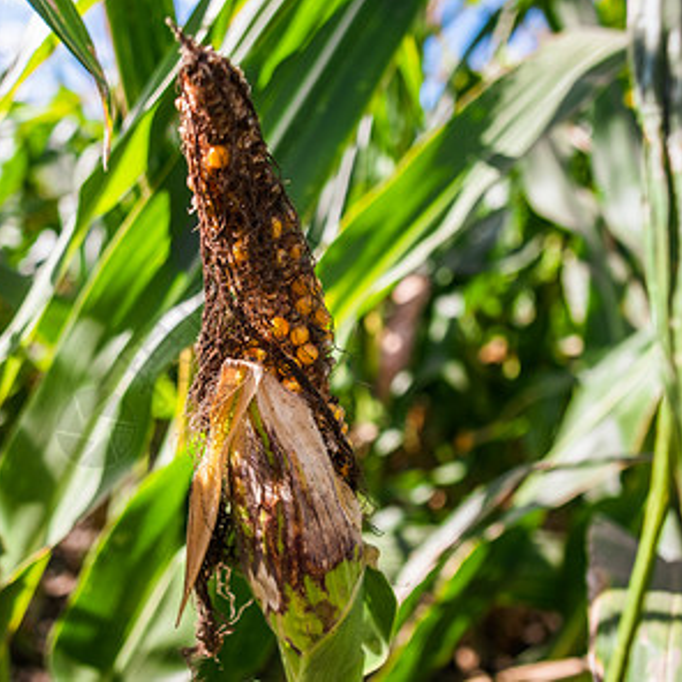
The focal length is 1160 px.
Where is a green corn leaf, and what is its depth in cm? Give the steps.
Pixel: (459, 169)
Endpoints: (326, 296), (618, 33)
Apparent span = √((618 - 326)² + (296 - 33)²) = 393 px
Physical span ≈ 17.0 cm
Distance from the camera = focal length × physical span / apparent span = 1160 × 17.0 / 393 = 50.2 cm
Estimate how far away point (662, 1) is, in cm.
35.4
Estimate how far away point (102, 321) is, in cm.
48.5
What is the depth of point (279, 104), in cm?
49.6
